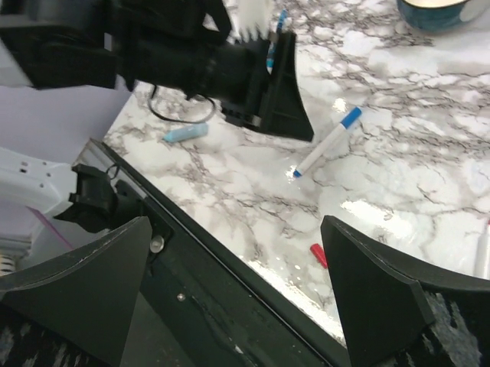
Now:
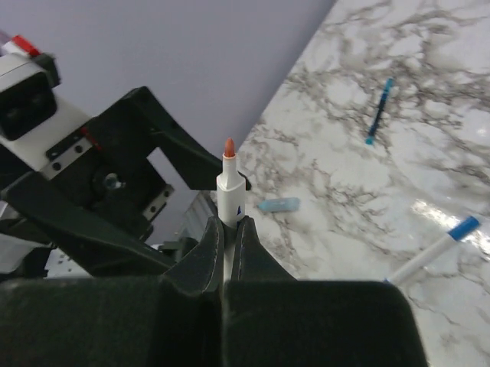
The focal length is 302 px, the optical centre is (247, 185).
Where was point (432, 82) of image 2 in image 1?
[319, 12]
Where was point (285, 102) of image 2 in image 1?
hidden
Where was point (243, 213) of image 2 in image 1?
moved
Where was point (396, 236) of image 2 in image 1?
hidden
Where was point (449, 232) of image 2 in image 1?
[341, 122]
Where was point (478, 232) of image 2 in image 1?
[360, 121]
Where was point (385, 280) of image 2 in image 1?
[295, 171]
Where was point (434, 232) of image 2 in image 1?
[329, 126]
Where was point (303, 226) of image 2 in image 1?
[213, 147]
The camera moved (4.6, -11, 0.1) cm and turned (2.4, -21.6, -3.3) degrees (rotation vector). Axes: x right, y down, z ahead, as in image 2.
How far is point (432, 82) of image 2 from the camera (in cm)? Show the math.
In image 1: (319, 12)
Lens distortion: small
Corrected for the turn = (319, 12) rotated by (-2.4, 21.6, 3.3) degrees = (467, 6)
Disparity in y = 6 - 82 = -76 px
Pixels from centre = 6 - 185 = -179 px
Depth = (focal length * move down - pixels from centre * move ahead) / disparity = (302 * (-11) - (-179) * 0.1) / (-76) = (-3322 - (-17.9)) / (-76) = -3304.1 / (-76) = 43.5 cm
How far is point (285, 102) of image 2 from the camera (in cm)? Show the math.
In image 1: hidden, so can't triangulate
Depth: about 67.8 cm
